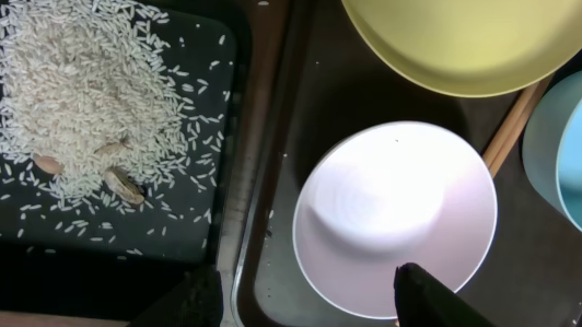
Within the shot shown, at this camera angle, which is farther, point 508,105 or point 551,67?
point 508,105

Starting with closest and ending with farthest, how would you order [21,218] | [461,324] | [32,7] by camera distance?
[461,324] < [32,7] < [21,218]

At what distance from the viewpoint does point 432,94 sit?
22.7cm

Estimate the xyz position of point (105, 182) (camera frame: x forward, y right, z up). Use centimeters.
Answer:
(22.2, -11.4, -1.1)

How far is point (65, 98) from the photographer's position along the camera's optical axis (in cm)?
20.7

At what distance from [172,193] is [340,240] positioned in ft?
0.377

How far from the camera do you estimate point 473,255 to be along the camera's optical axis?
0.691 ft

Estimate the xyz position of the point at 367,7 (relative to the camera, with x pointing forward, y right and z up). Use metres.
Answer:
(0.211, 0.046, 0.095)

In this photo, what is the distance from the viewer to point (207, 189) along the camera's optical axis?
0.756ft

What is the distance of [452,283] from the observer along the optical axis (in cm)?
21.3

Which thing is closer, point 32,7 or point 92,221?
point 32,7

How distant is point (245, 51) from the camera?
211 mm

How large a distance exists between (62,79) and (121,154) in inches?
2.06

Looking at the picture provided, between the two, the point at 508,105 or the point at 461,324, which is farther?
the point at 508,105

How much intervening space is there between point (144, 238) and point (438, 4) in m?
0.238

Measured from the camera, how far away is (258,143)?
8.94 inches

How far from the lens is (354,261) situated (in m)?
0.240

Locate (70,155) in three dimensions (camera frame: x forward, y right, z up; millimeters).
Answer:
(215, -131, 5)

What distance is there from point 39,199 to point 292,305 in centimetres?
17.8

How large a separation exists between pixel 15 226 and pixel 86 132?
0.255ft

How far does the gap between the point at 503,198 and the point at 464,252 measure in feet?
0.211

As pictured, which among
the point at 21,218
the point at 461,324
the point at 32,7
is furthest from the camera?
the point at 21,218

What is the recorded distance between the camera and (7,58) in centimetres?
20.1
